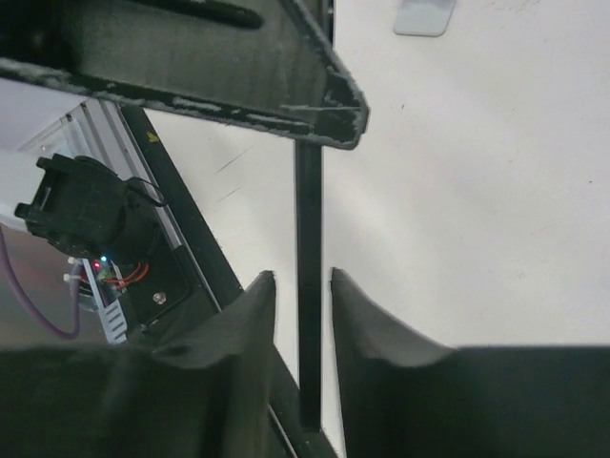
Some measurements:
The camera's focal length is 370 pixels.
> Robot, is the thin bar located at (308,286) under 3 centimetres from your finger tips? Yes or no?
no
